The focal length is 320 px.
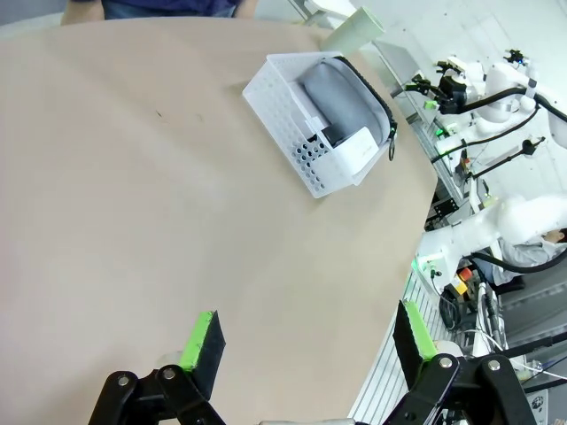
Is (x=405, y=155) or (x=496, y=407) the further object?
(x=405, y=155)

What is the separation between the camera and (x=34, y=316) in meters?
0.180

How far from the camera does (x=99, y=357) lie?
0.675ft

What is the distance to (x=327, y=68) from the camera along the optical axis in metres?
0.530

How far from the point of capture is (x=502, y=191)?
2.962 m

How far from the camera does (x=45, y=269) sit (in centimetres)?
19.9

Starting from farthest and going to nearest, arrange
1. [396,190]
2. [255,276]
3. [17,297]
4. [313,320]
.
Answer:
[396,190] → [313,320] → [255,276] → [17,297]

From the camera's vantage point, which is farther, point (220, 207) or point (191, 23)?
point (191, 23)

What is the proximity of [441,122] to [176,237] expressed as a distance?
224.3 cm

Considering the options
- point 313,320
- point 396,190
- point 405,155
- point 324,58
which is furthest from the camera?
point 405,155

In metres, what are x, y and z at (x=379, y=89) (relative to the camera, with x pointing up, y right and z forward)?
(0.449, 0.289, 0.939)

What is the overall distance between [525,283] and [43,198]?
3.770 meters

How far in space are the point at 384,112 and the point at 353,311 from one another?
35.7 cm

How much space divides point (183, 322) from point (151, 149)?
0.179 meters

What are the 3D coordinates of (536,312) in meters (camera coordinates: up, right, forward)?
(-0.847, 2.484, 2.475)

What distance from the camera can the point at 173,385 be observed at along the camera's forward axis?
0.084m

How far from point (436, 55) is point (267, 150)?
328.7cm

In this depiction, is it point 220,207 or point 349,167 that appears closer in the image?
point 220,207

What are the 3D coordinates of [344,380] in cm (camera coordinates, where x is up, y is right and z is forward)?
(-19.5, 7.0, 37.7)

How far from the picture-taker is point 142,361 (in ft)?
0.750

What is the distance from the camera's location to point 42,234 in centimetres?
20.5

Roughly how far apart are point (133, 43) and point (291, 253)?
345mm

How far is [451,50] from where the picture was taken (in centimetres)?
266.3
